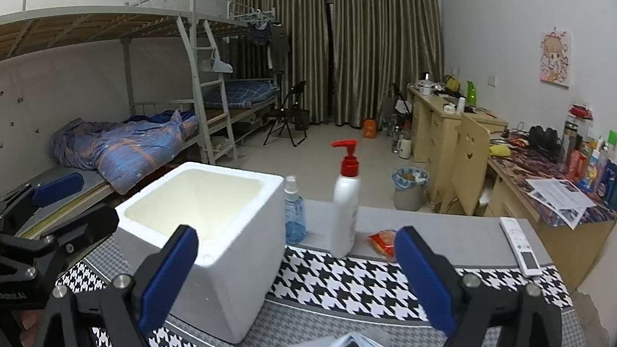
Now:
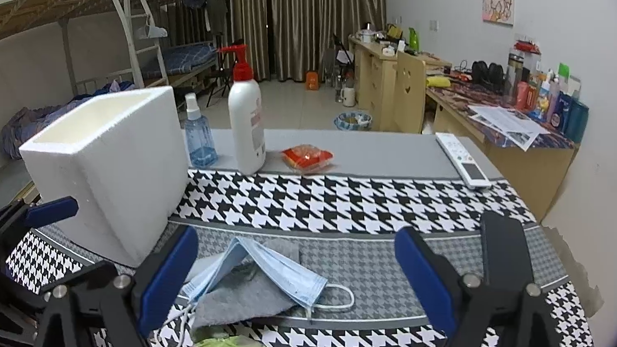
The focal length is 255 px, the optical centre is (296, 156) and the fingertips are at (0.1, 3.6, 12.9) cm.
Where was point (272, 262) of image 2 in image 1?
out of view
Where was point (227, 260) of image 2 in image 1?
out of view
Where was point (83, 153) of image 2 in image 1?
[215, 266]
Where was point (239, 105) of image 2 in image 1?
[346, 200]
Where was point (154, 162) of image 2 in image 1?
[263, 253]
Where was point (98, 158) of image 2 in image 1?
[226, 267]
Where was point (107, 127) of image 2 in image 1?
[233, 232]
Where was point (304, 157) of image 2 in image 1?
[391, 245]
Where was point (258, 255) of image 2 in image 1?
[364, 346]
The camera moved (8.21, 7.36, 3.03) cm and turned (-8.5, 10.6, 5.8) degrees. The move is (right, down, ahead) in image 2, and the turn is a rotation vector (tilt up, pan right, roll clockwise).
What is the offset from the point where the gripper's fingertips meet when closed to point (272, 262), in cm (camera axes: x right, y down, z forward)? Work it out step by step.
In image 1: out of view, so can't triangulate
Estimated depth ≈ 20.6 cm
Right of the camera ≈ -2.0 cm
Down from the camera ≈ 9.1 cm
Offset = (right, down, depth) - fingertips = (-2.0, 9.1, 20.6) - (0.1, 3.6, 12.9) = (-2.1, 5.5, 7.7) cm
Between the fingers? no
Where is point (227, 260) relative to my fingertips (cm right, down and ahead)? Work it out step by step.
In image 1: out of view, so can't triangulate
Estimated depth ≈ 20.3 cm
Right of the camera ≈ -6.0 cm
Down from the camera ≈ 9.1 cm
Offset = (right, down, depth) - fingertips = (-6.0, 9.1, 20.3) - (0.1, 3.6, 12.9) = (-6.1, 5.5, 7.4) cm
Between the fingers? no
